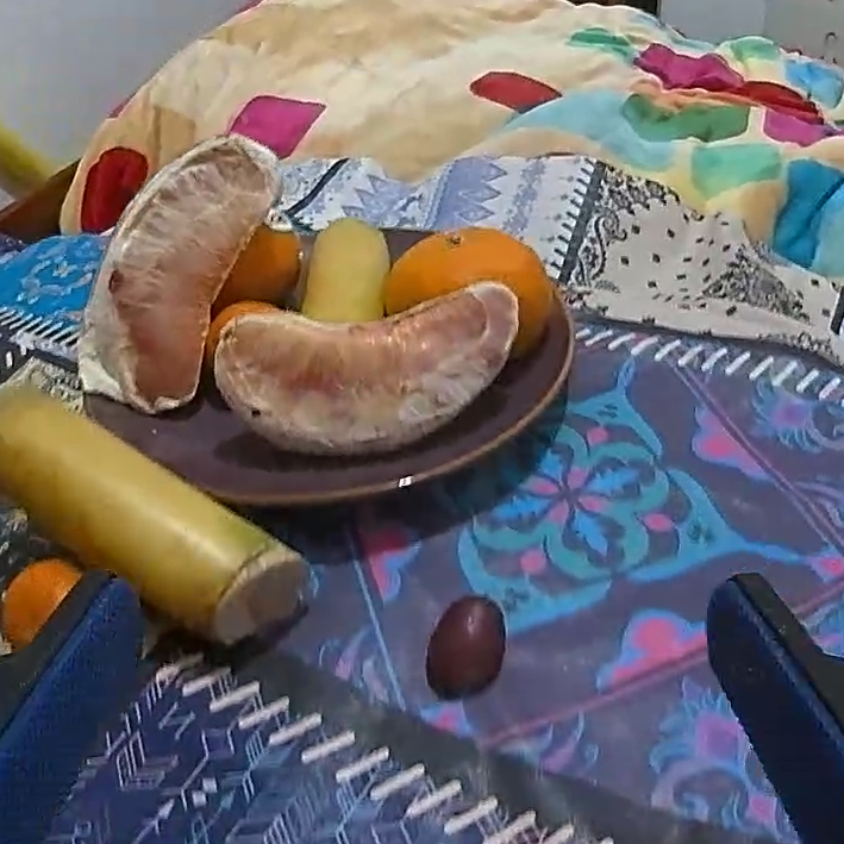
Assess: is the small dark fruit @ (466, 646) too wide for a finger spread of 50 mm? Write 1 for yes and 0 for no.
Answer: 0
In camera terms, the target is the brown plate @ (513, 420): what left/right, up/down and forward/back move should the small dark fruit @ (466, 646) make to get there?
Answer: right: 19 mm, up: 57 mm, forward: 56 mm
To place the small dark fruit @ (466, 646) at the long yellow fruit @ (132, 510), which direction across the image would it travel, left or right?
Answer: left
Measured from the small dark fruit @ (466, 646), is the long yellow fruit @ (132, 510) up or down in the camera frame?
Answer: up
